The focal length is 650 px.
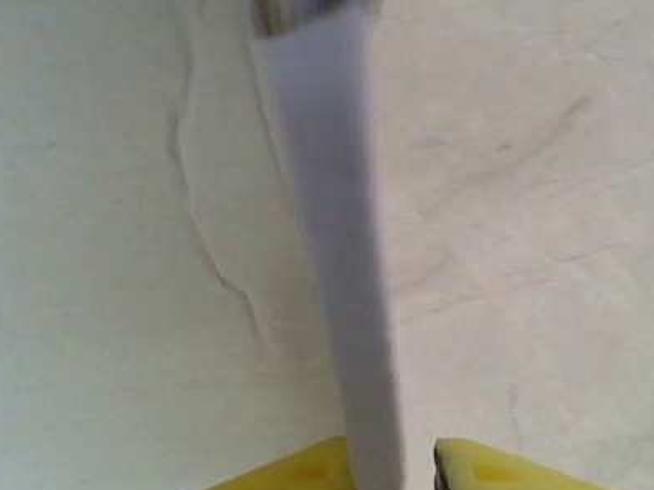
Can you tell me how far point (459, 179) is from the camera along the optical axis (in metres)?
0.30

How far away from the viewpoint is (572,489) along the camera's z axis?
2.82 inches

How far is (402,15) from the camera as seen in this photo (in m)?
0.30

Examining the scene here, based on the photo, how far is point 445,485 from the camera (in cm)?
8.1

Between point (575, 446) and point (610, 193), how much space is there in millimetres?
116

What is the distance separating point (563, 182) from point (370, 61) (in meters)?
0.11

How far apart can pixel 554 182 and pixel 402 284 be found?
0.277 ft

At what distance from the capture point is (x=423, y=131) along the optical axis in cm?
29.9

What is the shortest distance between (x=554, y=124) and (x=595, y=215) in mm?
46

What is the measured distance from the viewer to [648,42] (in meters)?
0.28

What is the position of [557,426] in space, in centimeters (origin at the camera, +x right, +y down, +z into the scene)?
(10.4, 8.2, 28.7)

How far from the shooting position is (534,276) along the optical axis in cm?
29.0

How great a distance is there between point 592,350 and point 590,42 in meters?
0.14

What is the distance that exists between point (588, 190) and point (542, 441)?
116 millimetres

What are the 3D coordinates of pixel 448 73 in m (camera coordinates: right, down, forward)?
(0.057, -0.080, 0.298)

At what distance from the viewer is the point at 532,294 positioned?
0.29 meters

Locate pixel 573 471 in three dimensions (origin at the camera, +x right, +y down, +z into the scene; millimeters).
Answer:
(112, 102, 285)

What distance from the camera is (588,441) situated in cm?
28.4
